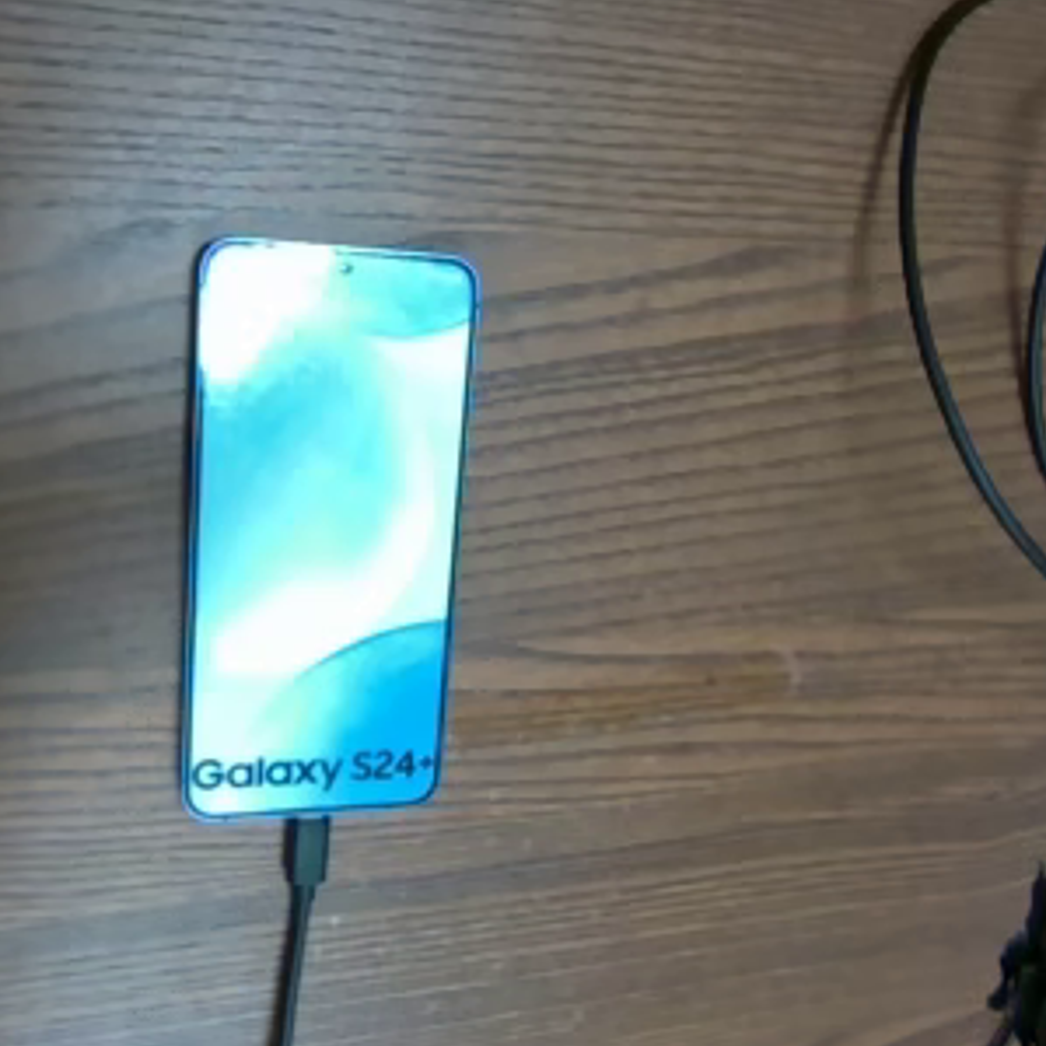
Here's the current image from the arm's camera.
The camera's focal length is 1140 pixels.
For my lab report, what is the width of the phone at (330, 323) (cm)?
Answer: 7.4
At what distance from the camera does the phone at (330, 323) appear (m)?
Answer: 0.299
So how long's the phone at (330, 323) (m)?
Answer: 0.156
